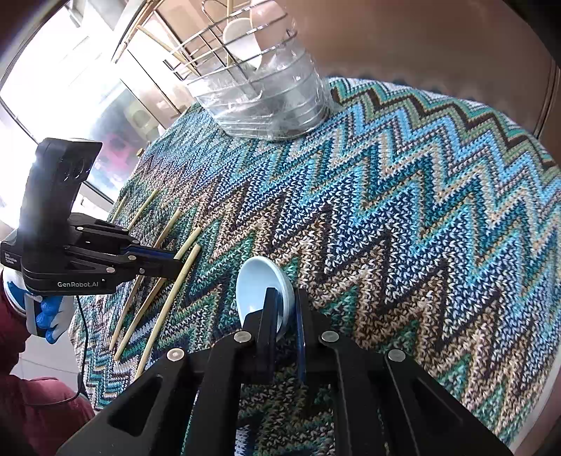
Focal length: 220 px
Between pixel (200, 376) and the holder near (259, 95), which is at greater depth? holder near (259, 95)
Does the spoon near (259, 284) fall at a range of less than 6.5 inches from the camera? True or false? True
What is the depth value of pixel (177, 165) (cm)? 26.1
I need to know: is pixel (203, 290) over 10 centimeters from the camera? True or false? True
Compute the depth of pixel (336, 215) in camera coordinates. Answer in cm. 13.9
